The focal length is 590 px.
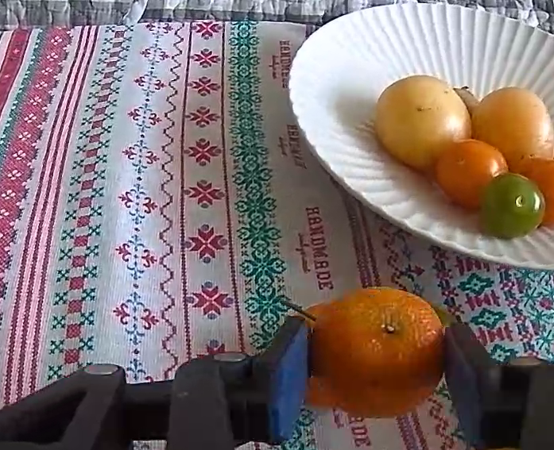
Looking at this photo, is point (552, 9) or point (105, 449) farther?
point (552, 9)

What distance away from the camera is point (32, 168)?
0.281 metres

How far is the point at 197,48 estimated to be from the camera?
1.177 feet

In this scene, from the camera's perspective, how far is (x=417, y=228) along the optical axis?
0.727 ft

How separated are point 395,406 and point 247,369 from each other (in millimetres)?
51

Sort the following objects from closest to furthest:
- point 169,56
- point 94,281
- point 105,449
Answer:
point 105,449 → point 94,281 → point 169,56

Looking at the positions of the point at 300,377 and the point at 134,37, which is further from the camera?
the point at 134,37

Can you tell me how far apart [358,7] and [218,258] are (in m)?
0.210

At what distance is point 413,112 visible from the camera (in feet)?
0.876

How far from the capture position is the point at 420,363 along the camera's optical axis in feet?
0.459

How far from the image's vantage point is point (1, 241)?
0.803 ft

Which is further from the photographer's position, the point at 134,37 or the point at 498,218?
the point at 134,37

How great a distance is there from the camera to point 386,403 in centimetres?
14.3

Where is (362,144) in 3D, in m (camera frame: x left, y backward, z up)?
(-0.041, -0.280, 0.039)

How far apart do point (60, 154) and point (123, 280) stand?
0.090 meters

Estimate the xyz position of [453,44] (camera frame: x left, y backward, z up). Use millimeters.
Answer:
(-108, -344, 112)

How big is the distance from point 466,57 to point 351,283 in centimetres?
17.8

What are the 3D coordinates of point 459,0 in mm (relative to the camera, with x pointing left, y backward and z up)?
(-122, -375, 156)

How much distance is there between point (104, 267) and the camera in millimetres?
240

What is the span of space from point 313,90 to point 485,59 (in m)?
0.130

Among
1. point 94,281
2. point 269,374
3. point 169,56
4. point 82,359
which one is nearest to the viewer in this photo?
point 269,374

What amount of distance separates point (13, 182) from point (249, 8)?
191 millimetres

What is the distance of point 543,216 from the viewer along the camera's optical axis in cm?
23.0
